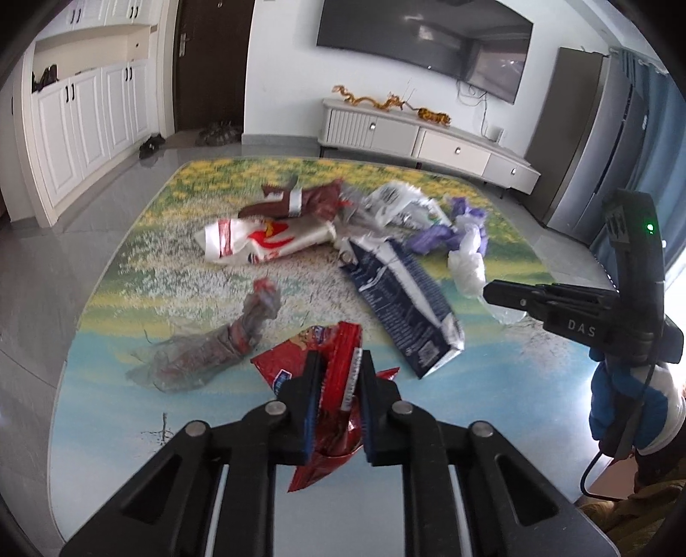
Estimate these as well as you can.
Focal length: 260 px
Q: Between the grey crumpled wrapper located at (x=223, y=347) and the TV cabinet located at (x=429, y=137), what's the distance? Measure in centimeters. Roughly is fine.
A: 182 centimeters
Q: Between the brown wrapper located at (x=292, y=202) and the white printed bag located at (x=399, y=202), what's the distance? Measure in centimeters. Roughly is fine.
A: 12 centimeters
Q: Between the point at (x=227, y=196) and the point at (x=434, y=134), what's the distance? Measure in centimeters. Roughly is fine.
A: 165 centimeters
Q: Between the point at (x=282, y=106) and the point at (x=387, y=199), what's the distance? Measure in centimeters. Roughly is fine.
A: 180 centimeters
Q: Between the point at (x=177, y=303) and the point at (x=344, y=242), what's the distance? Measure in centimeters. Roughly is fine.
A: 16 centimeters
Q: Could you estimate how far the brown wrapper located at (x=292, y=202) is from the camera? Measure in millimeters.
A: 226 millimeters
